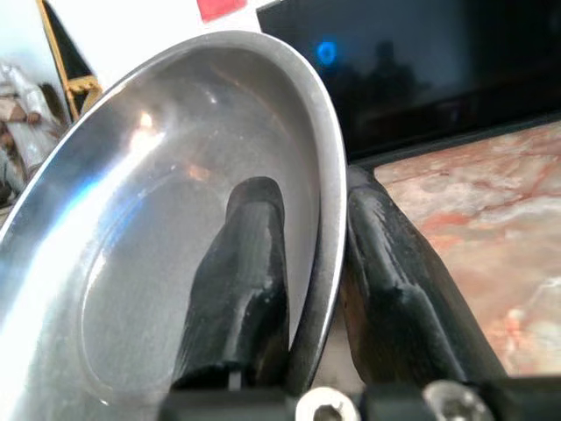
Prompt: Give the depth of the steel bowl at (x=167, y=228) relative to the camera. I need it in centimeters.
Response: 16.4 cm, roughly.

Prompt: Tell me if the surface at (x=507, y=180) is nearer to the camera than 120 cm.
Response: Yes.

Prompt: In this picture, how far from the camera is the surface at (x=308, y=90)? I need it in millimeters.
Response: The depth is 98 mm.

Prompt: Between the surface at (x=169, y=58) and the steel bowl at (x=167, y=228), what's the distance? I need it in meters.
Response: Somewhere around 0.076 m.

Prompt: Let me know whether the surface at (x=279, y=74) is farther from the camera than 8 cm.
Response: Yes.

